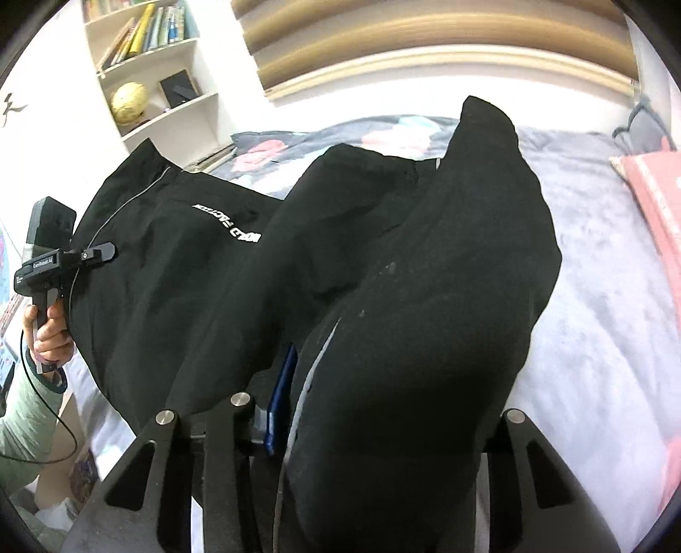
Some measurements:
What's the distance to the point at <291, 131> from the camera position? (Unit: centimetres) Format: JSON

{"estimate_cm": 99.1}

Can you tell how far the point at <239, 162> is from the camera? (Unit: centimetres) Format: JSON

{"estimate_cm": 102.8}

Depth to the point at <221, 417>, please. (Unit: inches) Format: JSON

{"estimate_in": 2.8}

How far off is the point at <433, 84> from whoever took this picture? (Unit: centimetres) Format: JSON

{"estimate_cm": 59.4}

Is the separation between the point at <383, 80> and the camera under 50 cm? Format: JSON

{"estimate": false}

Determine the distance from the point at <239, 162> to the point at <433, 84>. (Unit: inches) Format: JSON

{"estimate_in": 33.7}

